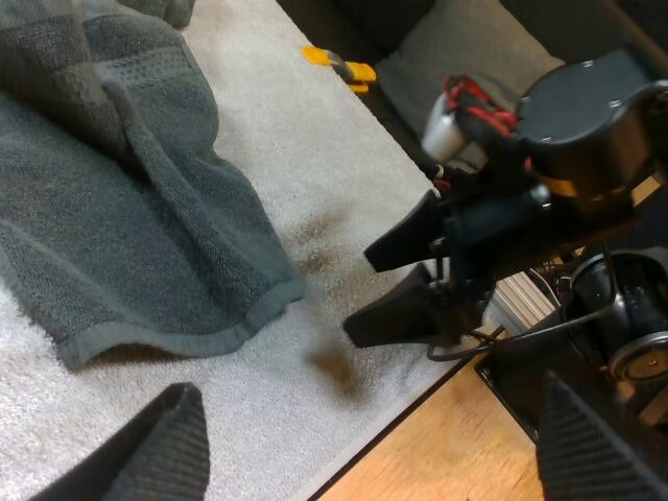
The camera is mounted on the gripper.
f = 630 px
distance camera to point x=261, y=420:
35.2 cm.
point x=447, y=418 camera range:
42.7 cm.
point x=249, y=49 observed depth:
66.3 cm.
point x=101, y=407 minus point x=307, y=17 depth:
-103.1 cm.
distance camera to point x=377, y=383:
41.6 cm.
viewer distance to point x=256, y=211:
44.6 cm.
